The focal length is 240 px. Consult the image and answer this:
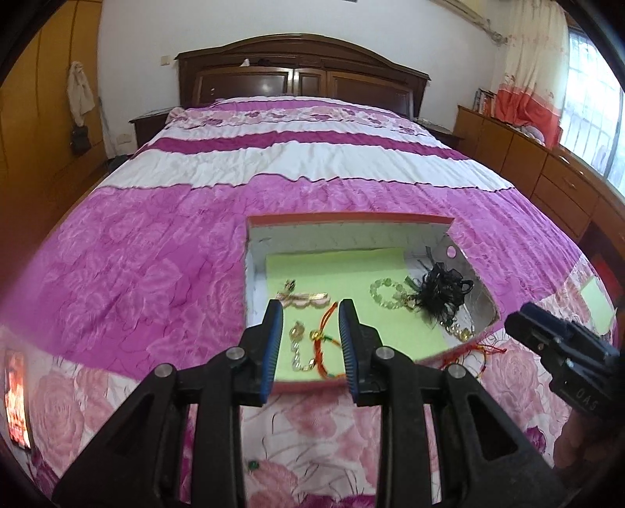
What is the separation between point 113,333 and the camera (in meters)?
0.200

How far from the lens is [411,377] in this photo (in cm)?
6.3

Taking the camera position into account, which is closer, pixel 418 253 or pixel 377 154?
pixel 418 253

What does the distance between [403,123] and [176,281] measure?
155.6 cm

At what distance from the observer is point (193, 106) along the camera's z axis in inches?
54.50

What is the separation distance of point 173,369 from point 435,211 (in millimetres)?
514

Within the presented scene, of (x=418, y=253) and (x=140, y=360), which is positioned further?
(x=418, y=253)

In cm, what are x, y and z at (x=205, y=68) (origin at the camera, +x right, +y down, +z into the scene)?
(-77.9, -136.5, 130.3)

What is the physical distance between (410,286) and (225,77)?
1828 millimetres

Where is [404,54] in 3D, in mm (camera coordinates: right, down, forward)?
(813, -1650, 1405)

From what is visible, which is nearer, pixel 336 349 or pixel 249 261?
pixel 336 349

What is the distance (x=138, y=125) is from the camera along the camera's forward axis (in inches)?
48.80

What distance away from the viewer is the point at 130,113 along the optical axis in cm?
139.0

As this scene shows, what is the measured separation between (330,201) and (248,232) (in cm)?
21.5

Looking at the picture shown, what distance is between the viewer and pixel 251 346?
0.270 feet

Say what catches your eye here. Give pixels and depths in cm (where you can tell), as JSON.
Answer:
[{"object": "dresser", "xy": [547, 176]}, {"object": "phone", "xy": [16, 399]}, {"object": "black hair bow", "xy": [441, 291], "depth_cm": 25.1}, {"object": "shallow red-rimmed box", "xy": [352, 219], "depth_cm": 27.0}, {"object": "green bead bracelet", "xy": [385, 293]}, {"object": "gold hair clip", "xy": [303, 299], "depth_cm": 26.6}]

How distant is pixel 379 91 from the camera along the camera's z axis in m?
1.540

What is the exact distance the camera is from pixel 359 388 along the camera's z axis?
0.064 metres
